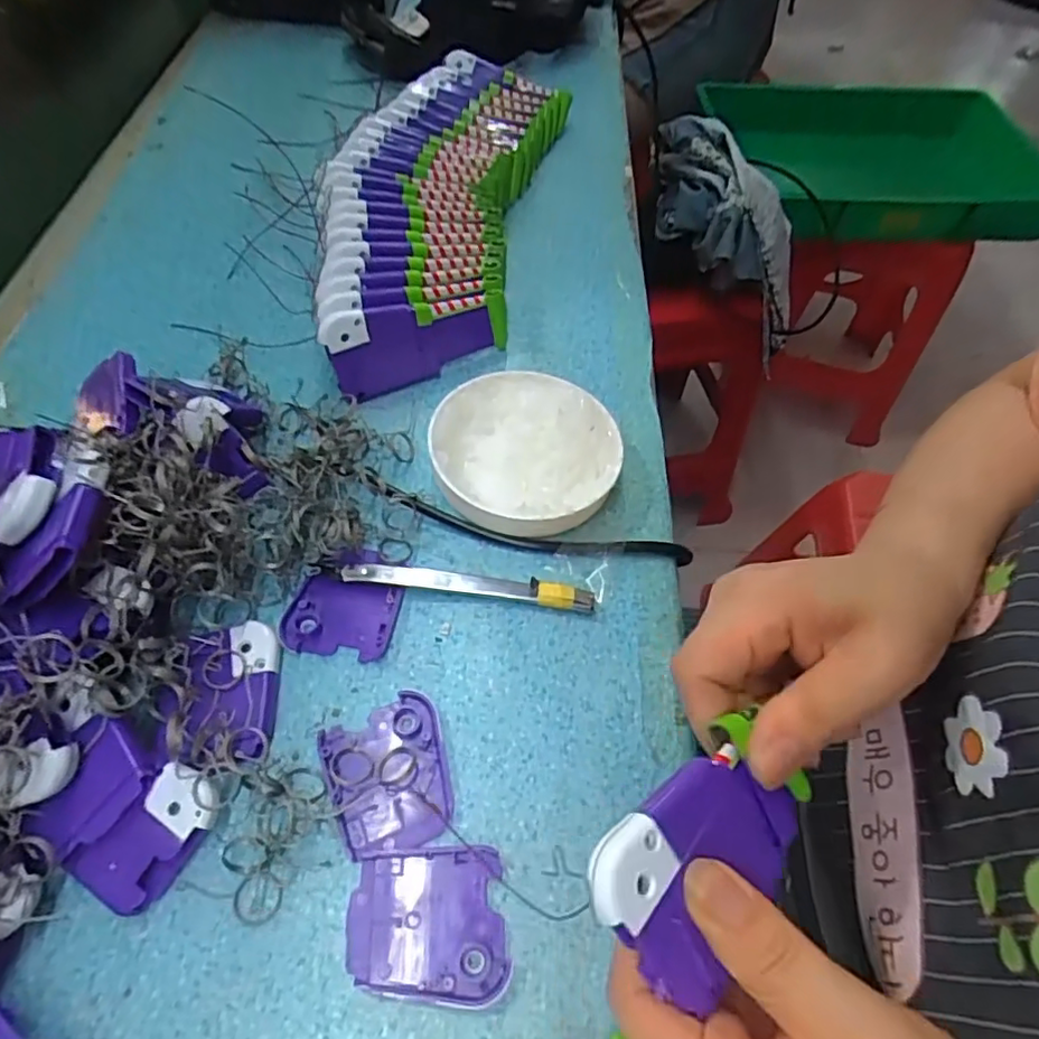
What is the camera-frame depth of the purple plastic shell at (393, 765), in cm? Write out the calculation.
Opposite edges: (375, 710), (413, 851)
Physical span parallel to the image plane: about 6.4 cm
Apparent span = sqrt((413 - 375)^2 + (851 - 710)^2) = 146 px
Focal length: about 650 px
Depth = focal length * physical span / apparent span = 650 * 6.4 / 146 = 28.5 cm
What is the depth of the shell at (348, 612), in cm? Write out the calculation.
Opposite edges: (285, 611), (392, 635)
Physical span parallel to the image plane: about 5.5 cm
Apparent span = sqrt((392 - 285)^2 + (635 - 611)^2) = 110 px
Depth = focal length * physical span / apparent span = 650 * 5.5 / 110 = 32.5 cm
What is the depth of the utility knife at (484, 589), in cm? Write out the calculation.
Opposite edges: (342, 568), (595, 600)
Physical span parallel to the image plane: about 13.1 cm
Apparent span = sqrt((595 - 342)^2 + (600 - 568)^2) = 255 px
Depth = focal length * physical span / apparent span = 650 * 13.1 / 255 = 33.4 cm
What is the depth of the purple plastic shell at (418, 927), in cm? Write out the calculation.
Opposite edges: (345, 930), (506, 931)
Physical span parallel to the image plane: about 6.4 cm
Apparent span = sqrt((506 - 345)^2 + (931 - 930)^2) = 161 px
Depth = focal length * physical span / apparent span = 650 * 6.4 / 161 = 25.8 cm
